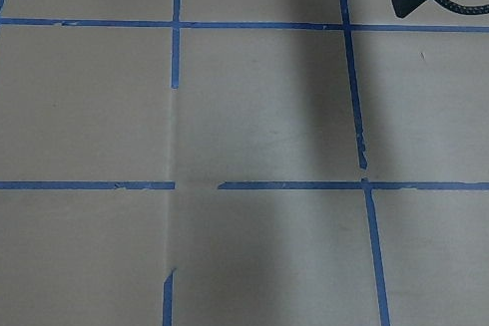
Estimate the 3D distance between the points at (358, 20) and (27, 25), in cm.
46.2
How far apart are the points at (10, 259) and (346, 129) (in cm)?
44.1
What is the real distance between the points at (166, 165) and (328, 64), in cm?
26.4
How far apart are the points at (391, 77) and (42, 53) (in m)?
0.473
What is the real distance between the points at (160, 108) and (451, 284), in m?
0.413
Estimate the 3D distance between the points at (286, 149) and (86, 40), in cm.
31.1
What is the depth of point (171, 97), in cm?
91.0
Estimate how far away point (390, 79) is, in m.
0.941
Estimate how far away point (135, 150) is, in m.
0.871
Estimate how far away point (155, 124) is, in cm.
89.1
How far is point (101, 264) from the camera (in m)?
0.800
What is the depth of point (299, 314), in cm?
78.2
